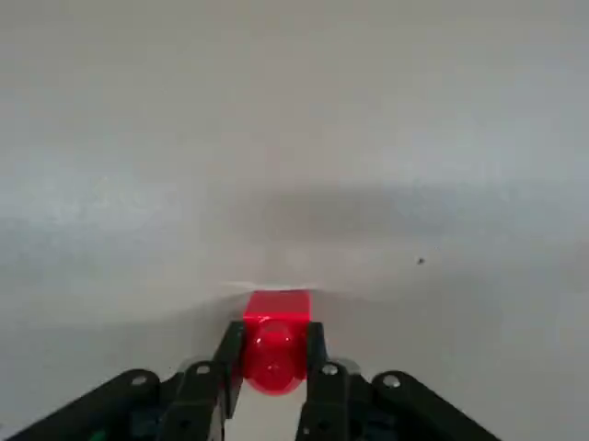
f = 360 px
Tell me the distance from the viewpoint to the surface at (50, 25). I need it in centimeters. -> Depth: 17.7 cm.
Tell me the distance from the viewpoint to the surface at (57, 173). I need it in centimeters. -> Depth: 18.1 cm.
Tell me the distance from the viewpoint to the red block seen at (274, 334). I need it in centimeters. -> Depth: 14.8 cm.
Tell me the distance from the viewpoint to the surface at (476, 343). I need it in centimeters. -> Depth: 20.8 cm.
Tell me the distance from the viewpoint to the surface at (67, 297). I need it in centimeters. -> Depth: 18.4 cm.
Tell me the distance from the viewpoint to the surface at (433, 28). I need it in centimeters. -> Depth: 19.7 cm.
